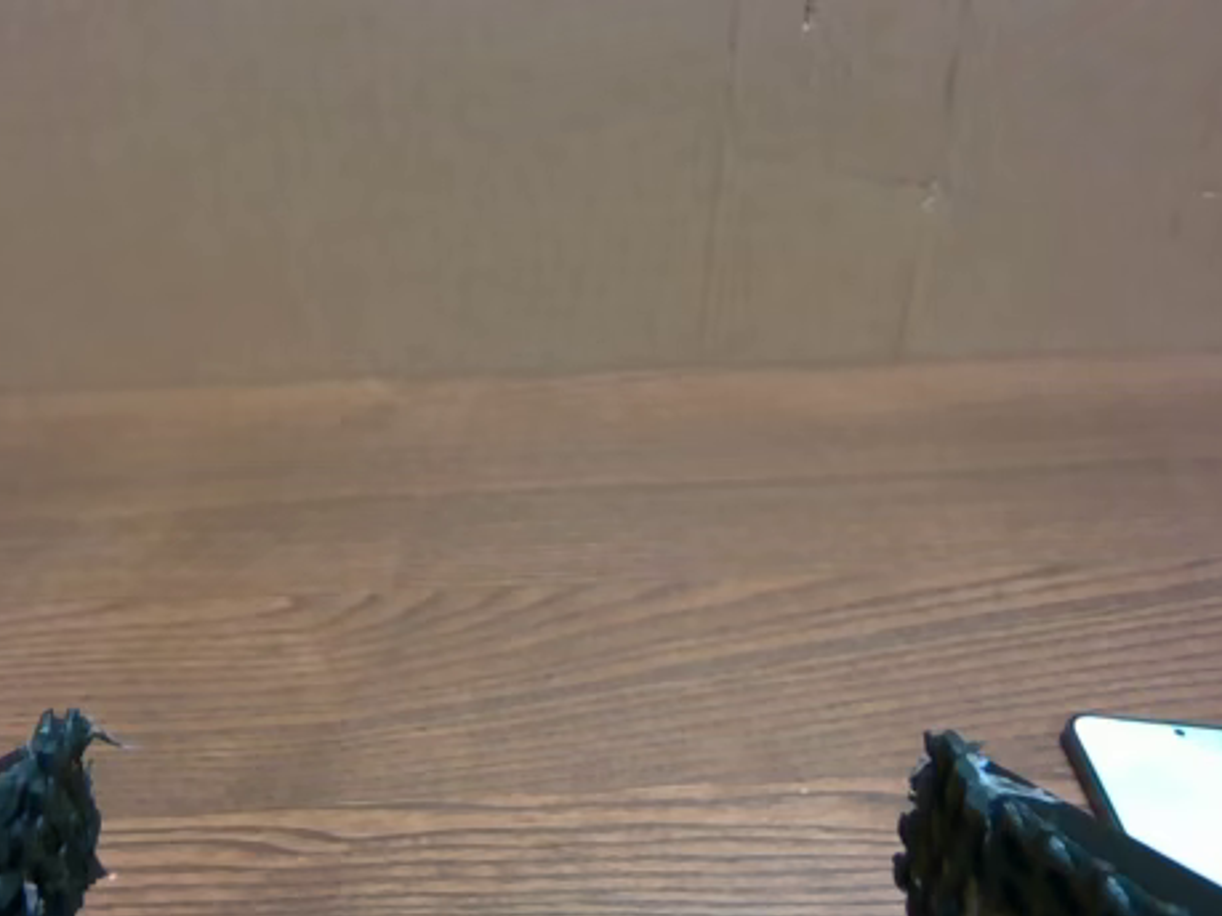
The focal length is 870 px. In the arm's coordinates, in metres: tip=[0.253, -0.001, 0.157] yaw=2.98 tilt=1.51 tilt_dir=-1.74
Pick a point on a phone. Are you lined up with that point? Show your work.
Phone: pixel (1218, 794)
Spot straight below the gripper: below the image
Offset right in the image: about 0.235 m
Offset up in the image: about 0.131 m
Image right, in the arm's axes = (cos(yaw), sin(yaw)) = (cos(2.98), sin(2.98)) = (-0.987, 0.161)
Image up, in the arm's axes = (-sin(yaw), cos(yaw)) = (-0.161, -0.987)
Move = offset right * image right + offset up * image up = 0.235 * (-0.987, 0.161) + 0.131 * (-0.161, -0.987) = (-0.253, -0.091) m
Target = tip + move = (0.253, -0.001) + (-0.253, -0.091) = (0.000, -0.092) m
Distance to move = sqrt((-0.253)^2 + (-0.091)^2) = 0.269 m
Lined up (within 0.02 m)? 0.269 >= 0.02, so no
